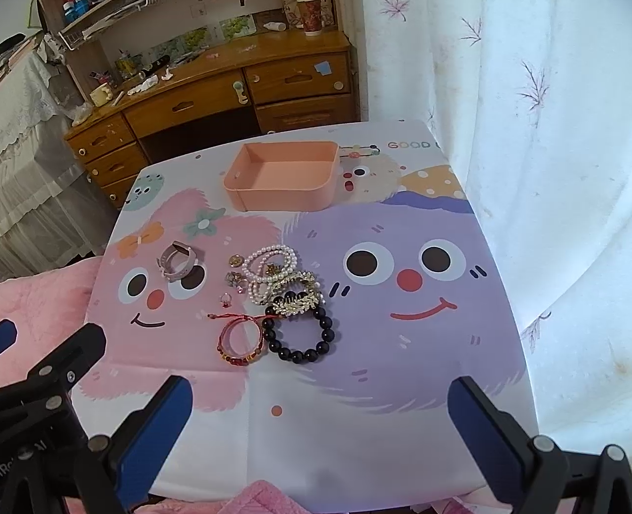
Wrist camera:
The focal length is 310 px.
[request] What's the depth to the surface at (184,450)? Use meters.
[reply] 0.284 m
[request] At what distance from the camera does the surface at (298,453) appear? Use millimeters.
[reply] 274 mm
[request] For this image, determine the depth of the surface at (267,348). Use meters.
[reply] 0.349 m
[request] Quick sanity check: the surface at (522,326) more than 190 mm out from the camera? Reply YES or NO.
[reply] YES
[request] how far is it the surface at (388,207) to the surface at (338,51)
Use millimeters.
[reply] 679 mm
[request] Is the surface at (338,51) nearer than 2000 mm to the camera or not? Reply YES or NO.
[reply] YES
